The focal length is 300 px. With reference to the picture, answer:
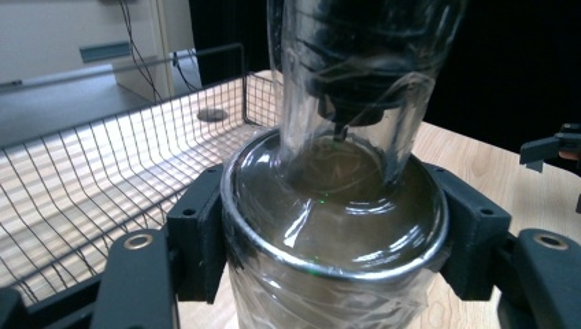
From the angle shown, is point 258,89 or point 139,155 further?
point 258,89

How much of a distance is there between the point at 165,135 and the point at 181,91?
60.01 inches

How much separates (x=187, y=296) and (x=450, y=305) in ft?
0.828

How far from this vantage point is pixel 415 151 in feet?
1.470

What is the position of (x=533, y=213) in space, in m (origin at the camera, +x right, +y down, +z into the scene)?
(0.296, 0.059, 0.360)

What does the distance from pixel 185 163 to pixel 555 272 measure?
35.7 cm

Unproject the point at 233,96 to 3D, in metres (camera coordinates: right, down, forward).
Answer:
(-0.103, -0.123, 0.538)

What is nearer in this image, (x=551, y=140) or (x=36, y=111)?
(x=551, y=140)

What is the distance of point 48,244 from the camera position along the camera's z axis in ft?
0.827

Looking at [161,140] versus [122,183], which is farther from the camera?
[161,140]

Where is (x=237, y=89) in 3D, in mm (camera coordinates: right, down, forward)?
(-100, -142, 563)

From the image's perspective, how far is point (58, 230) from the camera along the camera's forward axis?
264mm

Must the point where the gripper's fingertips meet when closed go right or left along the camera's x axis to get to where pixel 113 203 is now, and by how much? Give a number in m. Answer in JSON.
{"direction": "left", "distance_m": 0.189}

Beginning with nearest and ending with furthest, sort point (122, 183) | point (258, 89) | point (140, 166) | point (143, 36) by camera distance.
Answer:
point (122, 183) < point (140, 166) < point (258, 89) < point (143, 36)

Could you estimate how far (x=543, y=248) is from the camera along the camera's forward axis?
6.0 cm

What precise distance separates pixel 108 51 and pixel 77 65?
0.144 meters

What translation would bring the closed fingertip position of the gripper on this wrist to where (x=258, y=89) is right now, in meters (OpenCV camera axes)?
(-0.072, -0.151, 0.458)

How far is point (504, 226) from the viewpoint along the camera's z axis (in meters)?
0.069

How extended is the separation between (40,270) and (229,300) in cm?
12.5

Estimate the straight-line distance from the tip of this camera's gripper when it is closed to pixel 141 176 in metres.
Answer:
0.285

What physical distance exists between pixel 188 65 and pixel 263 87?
154.4 centimetres

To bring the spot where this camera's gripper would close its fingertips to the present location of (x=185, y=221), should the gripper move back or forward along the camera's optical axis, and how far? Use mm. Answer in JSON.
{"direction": "back", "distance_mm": 45}

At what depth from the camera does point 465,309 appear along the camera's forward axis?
24.8 centimetres

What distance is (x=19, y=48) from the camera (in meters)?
1.090

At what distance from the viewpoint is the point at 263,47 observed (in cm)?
158.2

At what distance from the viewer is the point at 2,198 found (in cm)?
29.2

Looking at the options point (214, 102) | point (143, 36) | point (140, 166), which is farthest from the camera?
point (143, 36)
